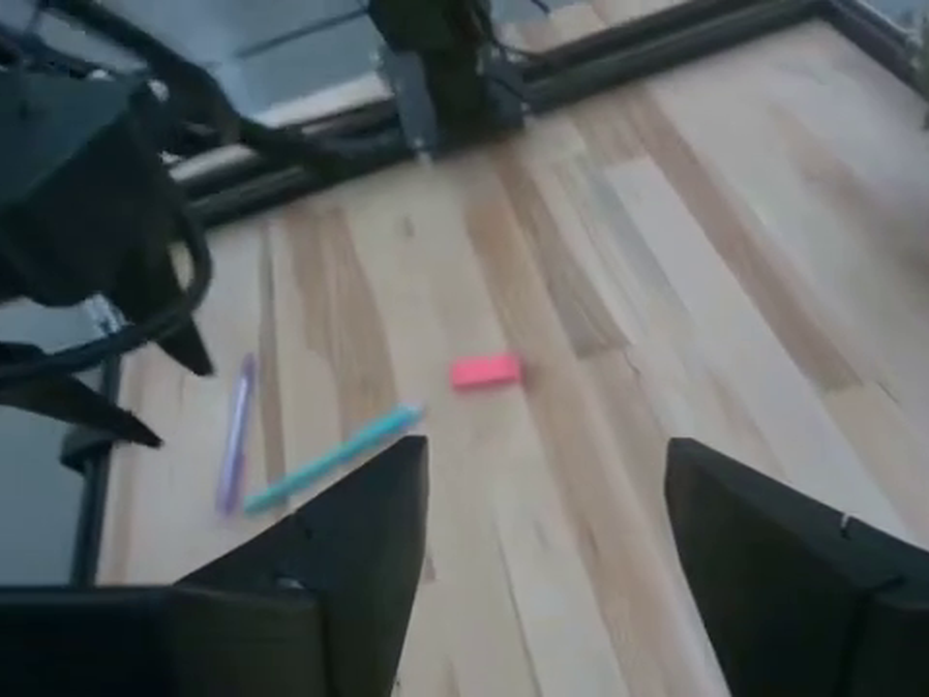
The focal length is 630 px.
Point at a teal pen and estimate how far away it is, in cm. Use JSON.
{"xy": [403, 417], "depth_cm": 45.0}
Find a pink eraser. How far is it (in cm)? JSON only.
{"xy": [484, 370], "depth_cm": 45.7}
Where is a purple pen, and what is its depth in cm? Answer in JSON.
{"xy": [231, 465], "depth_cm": 45.7}
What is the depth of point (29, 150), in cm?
14.7
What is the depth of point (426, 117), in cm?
60.5
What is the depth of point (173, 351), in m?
0.261
